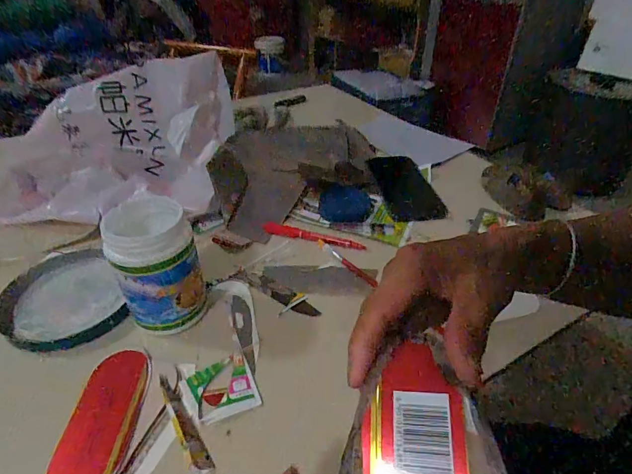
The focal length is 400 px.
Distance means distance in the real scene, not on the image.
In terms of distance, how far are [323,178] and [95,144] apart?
0.333 meters

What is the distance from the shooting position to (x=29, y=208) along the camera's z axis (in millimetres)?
506

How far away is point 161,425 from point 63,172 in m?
0.383

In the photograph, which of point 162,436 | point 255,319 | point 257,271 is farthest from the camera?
point 257,271

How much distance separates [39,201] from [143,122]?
0.598ft

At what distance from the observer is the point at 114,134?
58.6cm

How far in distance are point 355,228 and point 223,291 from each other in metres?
0.186

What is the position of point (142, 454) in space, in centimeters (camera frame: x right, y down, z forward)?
(-12.6, 15.8, 28.8)

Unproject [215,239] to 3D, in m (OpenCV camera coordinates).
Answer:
(-0.122, 0.003, 0.481)

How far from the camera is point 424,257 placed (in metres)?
0.254

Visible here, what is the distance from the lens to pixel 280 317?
1.292 ft

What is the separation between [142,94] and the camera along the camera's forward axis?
23.21 inches

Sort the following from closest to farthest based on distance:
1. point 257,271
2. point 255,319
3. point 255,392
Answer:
point 255,392
point 255,319
point 257,271

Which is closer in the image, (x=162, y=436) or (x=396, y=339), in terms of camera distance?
(x=396, y=339)

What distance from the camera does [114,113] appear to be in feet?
1.913

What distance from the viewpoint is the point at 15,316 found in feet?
1.255

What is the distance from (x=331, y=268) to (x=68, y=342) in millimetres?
265

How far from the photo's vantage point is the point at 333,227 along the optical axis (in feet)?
1.675

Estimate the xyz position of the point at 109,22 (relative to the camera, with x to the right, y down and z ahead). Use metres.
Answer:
(-0.292, -0.304, 0.561)

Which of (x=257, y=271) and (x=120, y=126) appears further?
(x=120, y=126)

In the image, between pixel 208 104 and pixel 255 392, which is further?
pixel 208 104

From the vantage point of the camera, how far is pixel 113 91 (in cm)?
57.7

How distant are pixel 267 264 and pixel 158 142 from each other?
296 millimetres
